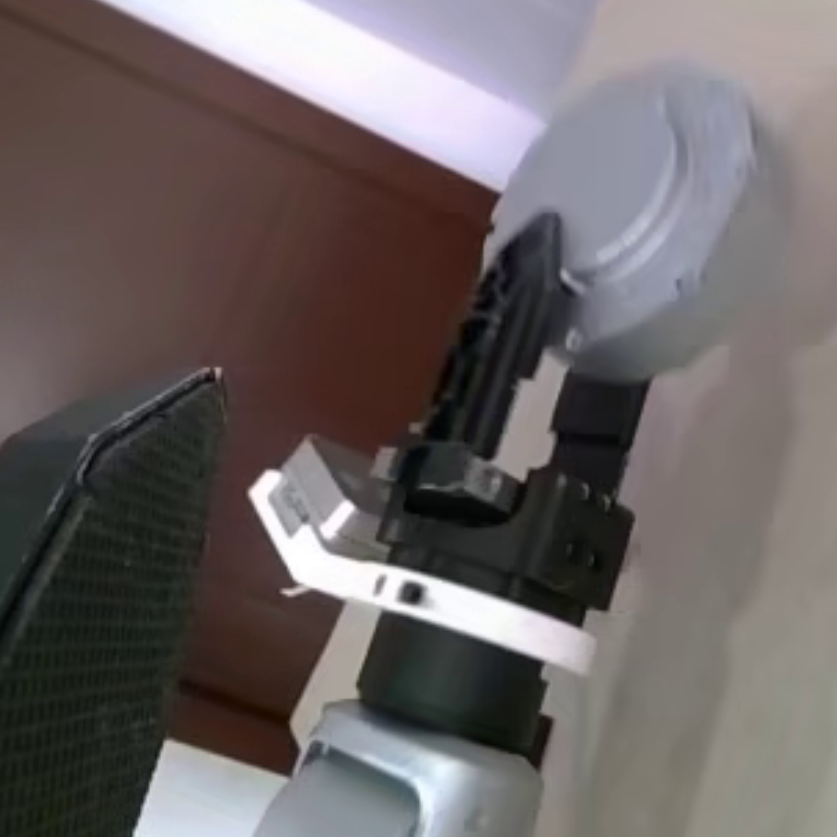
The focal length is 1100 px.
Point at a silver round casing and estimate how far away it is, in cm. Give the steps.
Position in the image: (664, 183)
Edges: (567, 278), (768, 132)
Apparent size = √((768 − 567)² + (278 − 132)²) = 248 px
Real size ≈ 6.2 cm
Distance from the camera = focal length × real size ÷ apparent size = 1100 × 6.2 ÷ 248 = 27.5 cm
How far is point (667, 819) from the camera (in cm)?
30.6
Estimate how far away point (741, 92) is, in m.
0.28
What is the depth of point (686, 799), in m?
0.30
